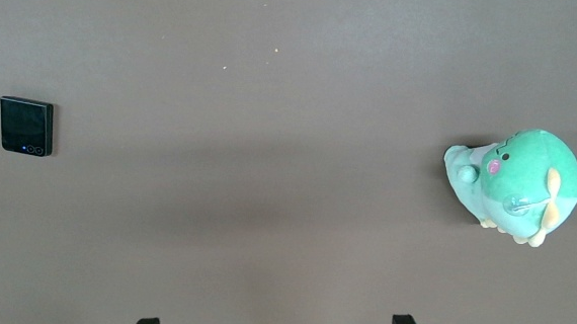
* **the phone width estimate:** 3.2 inches
